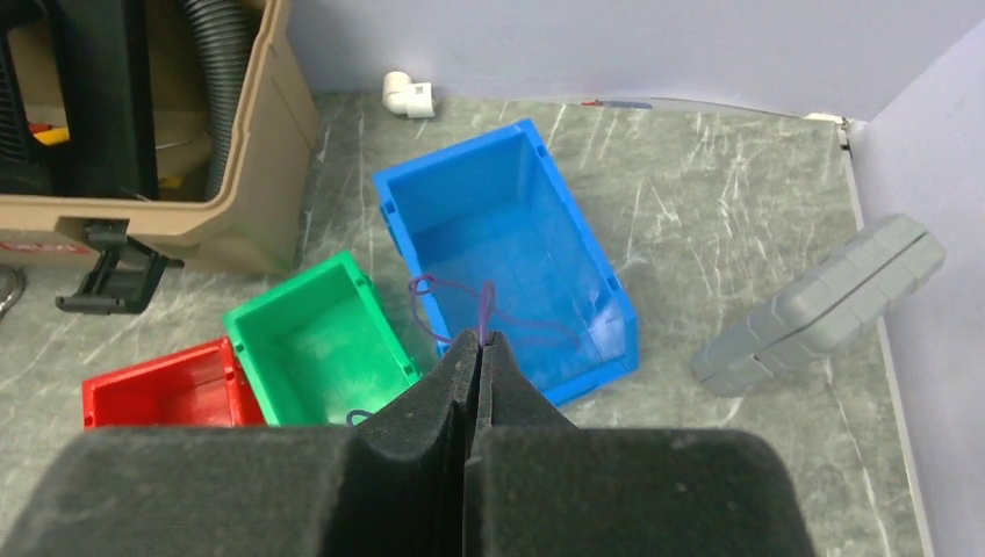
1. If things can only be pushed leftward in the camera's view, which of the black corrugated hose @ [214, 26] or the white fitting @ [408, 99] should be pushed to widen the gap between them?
The black corrugated hose
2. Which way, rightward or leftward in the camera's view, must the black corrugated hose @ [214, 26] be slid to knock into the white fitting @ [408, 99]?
Rightward
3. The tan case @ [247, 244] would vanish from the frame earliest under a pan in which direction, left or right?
Right
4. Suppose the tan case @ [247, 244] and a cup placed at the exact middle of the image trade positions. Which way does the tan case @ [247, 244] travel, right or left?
Right
